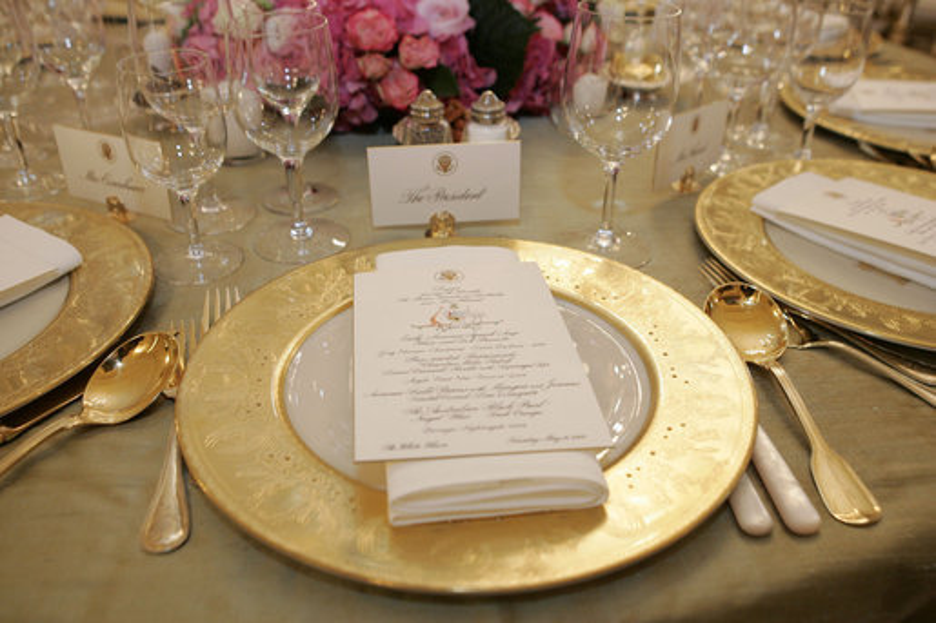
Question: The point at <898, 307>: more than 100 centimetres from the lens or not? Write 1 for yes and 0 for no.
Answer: 0

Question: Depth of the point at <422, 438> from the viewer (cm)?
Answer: 49.8 centimetres

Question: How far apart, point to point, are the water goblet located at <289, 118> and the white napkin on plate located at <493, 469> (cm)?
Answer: 39.2 centimetres

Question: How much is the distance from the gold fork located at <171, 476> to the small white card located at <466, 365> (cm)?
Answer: 17.4 centimetres

